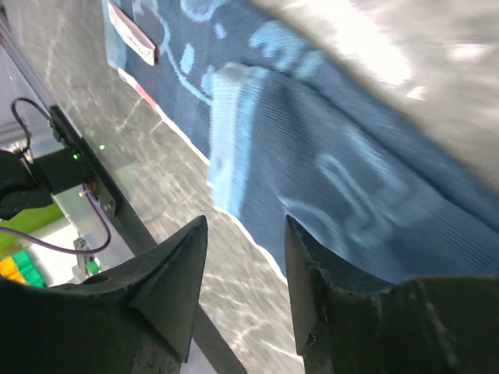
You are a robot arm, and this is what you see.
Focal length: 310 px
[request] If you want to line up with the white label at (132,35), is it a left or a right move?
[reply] Left.
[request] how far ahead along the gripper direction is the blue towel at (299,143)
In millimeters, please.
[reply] 36 mm.
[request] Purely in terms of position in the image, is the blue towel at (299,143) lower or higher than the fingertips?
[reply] Higher.
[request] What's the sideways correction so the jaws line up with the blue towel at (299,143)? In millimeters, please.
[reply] Right: 27 mm.
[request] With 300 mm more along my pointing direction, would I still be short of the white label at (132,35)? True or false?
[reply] False.
